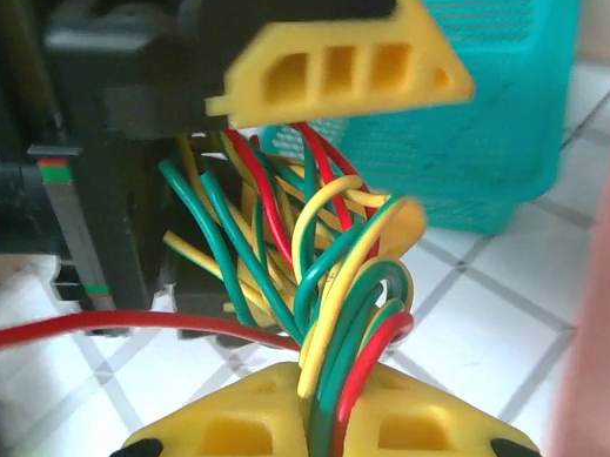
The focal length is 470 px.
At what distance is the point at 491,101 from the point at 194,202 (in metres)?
0.497

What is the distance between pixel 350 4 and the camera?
0.245 ft

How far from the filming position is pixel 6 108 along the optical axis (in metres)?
0.073

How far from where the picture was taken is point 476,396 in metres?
0.349

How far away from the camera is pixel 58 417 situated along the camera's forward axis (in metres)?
0.444

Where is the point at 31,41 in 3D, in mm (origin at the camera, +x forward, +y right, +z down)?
(69, -41, -28)

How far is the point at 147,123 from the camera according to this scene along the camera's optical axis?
0.244 ft

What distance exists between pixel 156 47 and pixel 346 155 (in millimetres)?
474

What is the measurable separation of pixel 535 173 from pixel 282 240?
0.289 metres

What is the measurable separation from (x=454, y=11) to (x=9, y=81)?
1.970 ft

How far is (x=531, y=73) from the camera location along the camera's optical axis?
1.703 ft

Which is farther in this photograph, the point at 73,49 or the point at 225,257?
the point at 225,257

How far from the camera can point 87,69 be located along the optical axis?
0.070 m

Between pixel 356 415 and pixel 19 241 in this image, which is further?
pixel 19 241

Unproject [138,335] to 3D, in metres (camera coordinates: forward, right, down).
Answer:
(0.474, -0.169, 0.108)

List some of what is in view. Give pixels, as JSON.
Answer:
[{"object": "cables", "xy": [326, 267]}]

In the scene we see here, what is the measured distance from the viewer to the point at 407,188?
1.182 feet

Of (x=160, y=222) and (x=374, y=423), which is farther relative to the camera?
(x=160, y=222)
